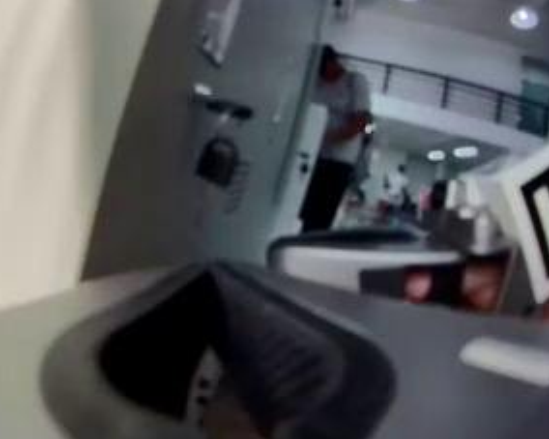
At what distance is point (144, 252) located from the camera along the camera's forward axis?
6.48 inches

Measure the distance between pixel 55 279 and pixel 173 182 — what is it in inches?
3.33

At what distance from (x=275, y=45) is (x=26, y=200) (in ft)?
0.955

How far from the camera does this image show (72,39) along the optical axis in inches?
3.90

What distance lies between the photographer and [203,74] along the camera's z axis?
0.156 metres

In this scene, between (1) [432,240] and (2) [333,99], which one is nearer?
(1) [432,240]

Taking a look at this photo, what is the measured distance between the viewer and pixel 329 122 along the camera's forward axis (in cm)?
196.5

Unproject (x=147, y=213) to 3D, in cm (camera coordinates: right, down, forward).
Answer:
(-6.9, -0.1, 15.4)

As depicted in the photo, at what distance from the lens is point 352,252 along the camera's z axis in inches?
6.53

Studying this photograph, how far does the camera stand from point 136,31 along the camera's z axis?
9.4cm

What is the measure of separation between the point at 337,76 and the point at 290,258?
202.4 cm

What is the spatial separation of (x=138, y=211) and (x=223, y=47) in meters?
0.119

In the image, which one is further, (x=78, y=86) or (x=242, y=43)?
(x=242, y=43)

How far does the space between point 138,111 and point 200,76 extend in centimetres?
5.8

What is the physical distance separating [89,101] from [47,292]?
0.318 ft

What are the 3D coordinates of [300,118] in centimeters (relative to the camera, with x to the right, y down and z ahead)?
(6.9, -23.6, 68.3)

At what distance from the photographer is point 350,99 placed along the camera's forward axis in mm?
1932

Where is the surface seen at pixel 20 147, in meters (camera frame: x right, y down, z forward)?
(-0.131, -0.028, 0.113)

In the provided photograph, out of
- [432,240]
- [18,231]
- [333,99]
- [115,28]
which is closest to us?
[115,28]

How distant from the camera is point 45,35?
10.1 cm

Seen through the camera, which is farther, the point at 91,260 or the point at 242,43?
the point at 242,43

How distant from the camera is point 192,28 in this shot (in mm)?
123

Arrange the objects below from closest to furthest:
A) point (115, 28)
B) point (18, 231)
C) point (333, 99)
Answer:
1. point (115, 28)
2. point (18, 231)
3. point (333, 99)
